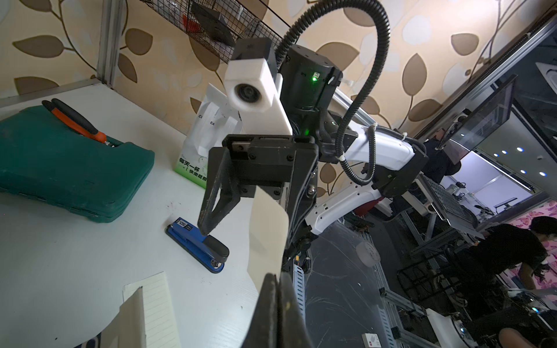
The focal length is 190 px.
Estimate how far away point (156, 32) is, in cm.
61.7
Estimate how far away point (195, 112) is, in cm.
74.1
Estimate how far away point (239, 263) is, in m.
0.507
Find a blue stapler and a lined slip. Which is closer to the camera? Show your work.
Blue stapler: pixel (204, 247), depth: about 43.8 cm
Lined slip: pixel (161, 330), depth: about 34.1 cm
Compare the depths: 34.1 < 43.8
Closer to the camera: lined slip
